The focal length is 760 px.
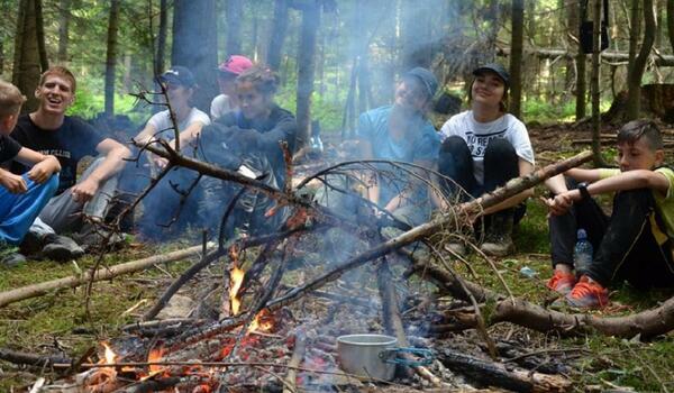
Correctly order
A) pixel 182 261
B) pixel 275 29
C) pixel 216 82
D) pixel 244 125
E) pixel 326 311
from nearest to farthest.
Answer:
pixel 326 311 < pixel 182 261 < pixel 244 125 < pixel 216 82 < pixel 275 29

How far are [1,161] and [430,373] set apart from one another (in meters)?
3.70

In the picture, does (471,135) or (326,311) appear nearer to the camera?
(326,311)

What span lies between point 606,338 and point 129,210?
2124 mm

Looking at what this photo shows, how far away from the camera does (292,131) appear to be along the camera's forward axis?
233 inches

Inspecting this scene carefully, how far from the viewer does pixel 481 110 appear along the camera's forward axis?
5637 millimetres

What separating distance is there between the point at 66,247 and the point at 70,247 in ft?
0.09

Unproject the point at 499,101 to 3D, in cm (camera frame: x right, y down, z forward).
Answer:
(119, -69, 555)

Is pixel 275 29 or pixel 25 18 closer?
pixel 25 18

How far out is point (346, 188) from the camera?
135 inches

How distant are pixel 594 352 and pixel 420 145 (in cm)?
275

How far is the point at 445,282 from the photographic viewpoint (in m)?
3.38

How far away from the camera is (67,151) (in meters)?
5.71

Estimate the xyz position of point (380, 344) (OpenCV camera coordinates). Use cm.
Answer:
(16, 54, 277)

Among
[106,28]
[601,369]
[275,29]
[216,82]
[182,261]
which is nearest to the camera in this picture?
[601,369]

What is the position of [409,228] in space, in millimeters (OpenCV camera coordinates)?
(318, 140, 3332)

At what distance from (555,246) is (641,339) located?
1.16 m

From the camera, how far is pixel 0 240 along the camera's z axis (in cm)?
517

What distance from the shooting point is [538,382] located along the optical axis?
2.77 m

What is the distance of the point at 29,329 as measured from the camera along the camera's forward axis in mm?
3570

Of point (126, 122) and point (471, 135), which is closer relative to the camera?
point (471, 135)

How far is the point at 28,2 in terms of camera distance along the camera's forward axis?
9695 millimetres

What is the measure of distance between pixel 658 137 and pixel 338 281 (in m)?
1.96
